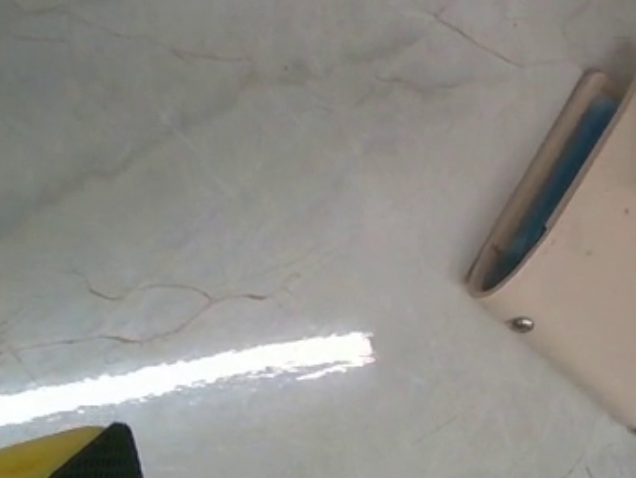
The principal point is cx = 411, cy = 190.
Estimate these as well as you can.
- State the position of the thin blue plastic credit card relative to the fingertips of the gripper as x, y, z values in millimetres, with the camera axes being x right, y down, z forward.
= (39, -38, 108)
